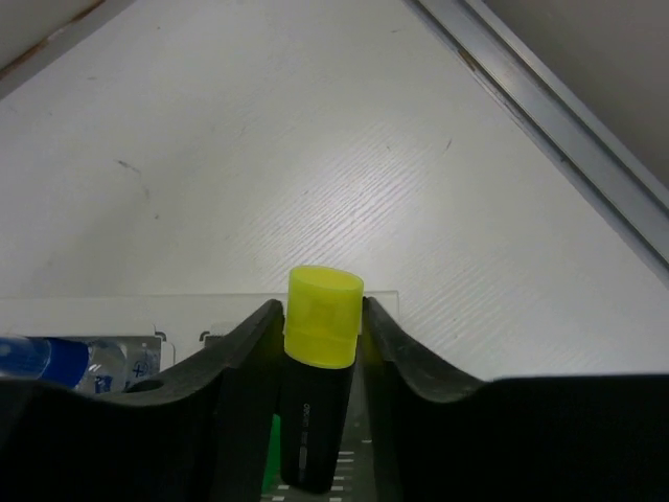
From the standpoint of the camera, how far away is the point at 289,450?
15.4 centimetres

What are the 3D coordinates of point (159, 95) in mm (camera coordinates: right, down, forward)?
(-145, -129, 335)

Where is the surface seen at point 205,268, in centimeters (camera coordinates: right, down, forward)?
(-9.9, 1.1, 31.2)

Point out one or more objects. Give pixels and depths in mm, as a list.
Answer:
- yellow cap [322,346]: 139 mm
- aluminium rail [544,105]: 325 mm
- holder [127,315]: 181 mm

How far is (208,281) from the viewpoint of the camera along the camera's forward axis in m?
0.31

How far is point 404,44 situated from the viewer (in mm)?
327

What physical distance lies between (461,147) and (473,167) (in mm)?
18

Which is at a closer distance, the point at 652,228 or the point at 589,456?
the point at 589,456

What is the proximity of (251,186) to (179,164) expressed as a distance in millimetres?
62

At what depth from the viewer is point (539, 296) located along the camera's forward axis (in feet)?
0.96

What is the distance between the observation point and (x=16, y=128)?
340mm

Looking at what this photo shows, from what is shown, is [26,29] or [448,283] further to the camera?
[26,29]

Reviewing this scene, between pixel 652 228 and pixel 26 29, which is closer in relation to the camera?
pixel 652 228

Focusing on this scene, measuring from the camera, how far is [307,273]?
0.14m

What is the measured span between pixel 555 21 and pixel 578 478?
375 millimetres

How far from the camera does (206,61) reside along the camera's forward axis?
13.26 inches

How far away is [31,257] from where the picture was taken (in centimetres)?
32.4

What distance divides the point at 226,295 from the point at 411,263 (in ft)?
0.53
